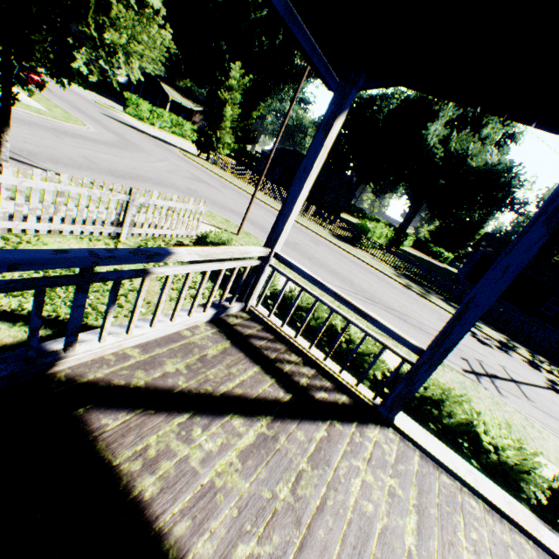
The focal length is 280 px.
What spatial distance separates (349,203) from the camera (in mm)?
63062

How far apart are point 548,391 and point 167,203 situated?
15.9m

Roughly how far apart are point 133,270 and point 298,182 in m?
2.35

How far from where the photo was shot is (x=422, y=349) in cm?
325

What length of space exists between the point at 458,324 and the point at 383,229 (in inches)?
922

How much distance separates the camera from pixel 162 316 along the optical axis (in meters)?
3.31

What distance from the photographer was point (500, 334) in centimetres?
1719

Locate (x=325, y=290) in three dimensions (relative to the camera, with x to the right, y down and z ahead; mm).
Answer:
(619, 147, 3771)

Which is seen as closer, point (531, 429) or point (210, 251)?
point (210, 251)

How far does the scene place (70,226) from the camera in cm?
569

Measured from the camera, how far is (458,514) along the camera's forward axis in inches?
111

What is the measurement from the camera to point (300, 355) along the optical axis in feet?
13.2

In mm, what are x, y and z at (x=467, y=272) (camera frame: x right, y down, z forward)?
(20287, -800, 30125)

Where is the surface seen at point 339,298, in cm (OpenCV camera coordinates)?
(79, 25, 369)

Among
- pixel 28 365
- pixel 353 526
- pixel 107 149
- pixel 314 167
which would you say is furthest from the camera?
pixel 107 149

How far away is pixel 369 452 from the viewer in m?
3.00

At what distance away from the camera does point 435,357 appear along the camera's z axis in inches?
124

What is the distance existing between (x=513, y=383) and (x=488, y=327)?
8683mm

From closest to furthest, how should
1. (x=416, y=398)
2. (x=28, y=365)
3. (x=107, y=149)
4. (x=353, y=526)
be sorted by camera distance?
(x=28, y=365) → (x=353, y=526) → (x=416, y=398) → (x=107, y=149)

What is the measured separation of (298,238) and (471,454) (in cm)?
1259

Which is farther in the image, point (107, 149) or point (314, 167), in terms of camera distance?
point (107, 149)

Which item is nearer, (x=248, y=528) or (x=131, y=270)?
(x=248, y=528)

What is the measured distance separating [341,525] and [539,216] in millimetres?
3196
